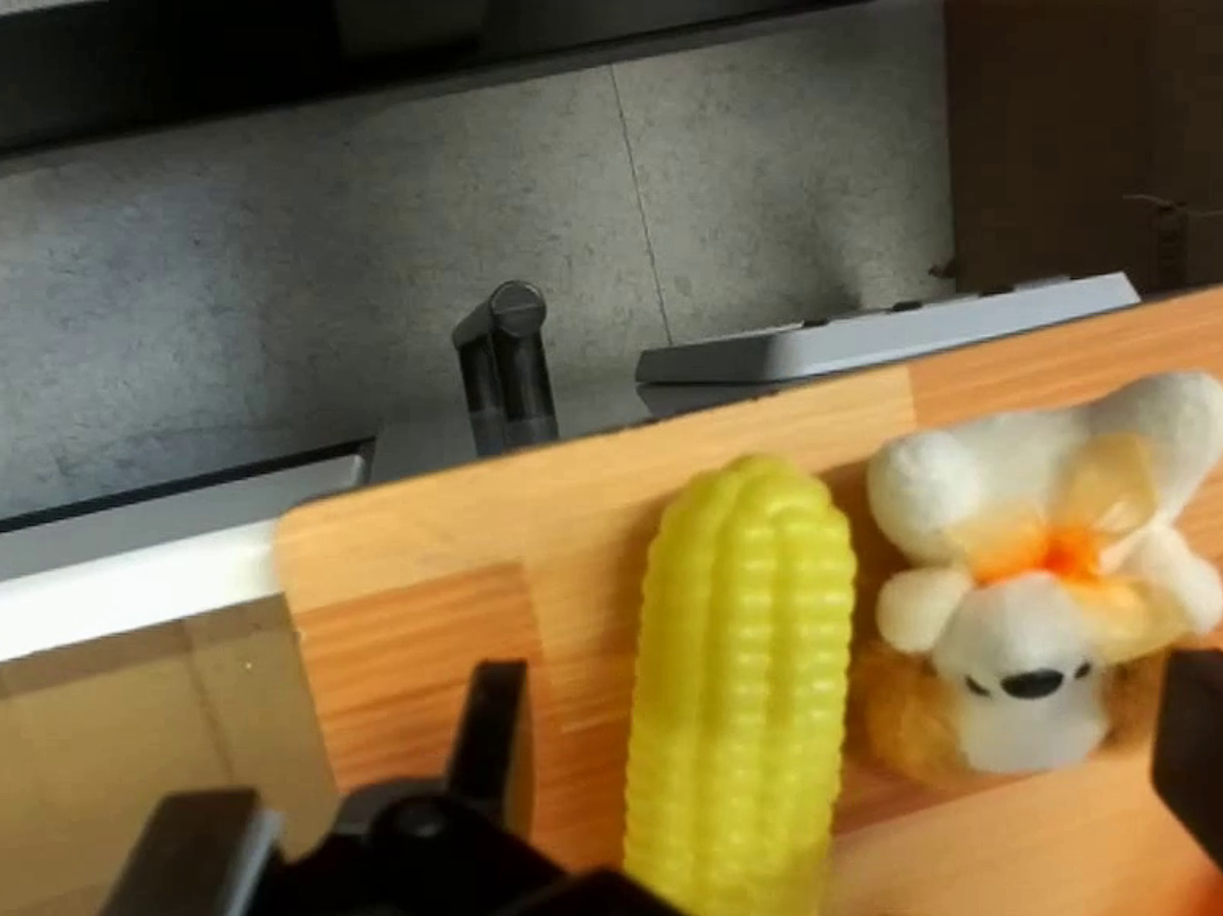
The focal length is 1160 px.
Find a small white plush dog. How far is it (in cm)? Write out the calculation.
Position in the image: (1018, 634)
Opposite edges: (1033, 773), (1050, 409)
Size in pixels = √((1050 − 1033)² + (773 − 409)²) = 364 px
Physical size ≈ 5.6 cm
Depth = focal length × physical size ÷ size in pixels = 1160 × 5.6 ÷ 364 = 17.8 cm
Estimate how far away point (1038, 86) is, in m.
0.62
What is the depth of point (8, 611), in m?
0.19
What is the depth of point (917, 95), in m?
0.80
